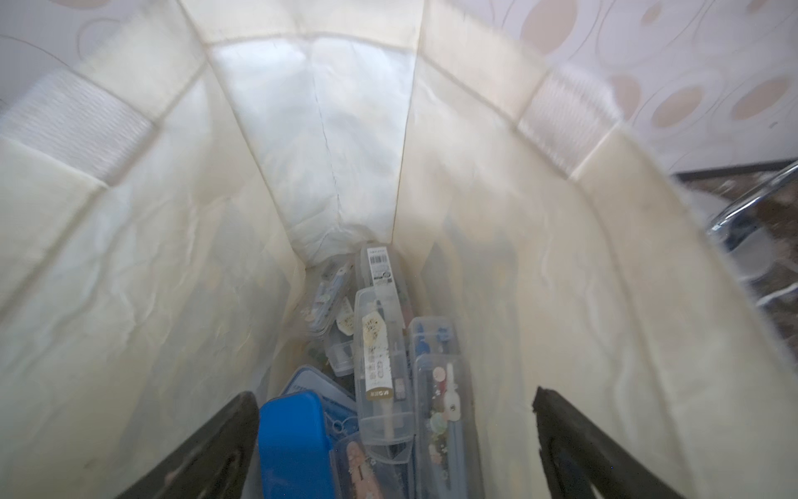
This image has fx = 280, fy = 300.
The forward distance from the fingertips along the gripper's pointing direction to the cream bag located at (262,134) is 16cm.
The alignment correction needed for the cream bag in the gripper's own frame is 10cm left and 7cm up.
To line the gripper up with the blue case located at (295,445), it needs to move 7cm left.
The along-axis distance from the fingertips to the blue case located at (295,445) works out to 6cm.
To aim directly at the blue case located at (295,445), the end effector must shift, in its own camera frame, down.
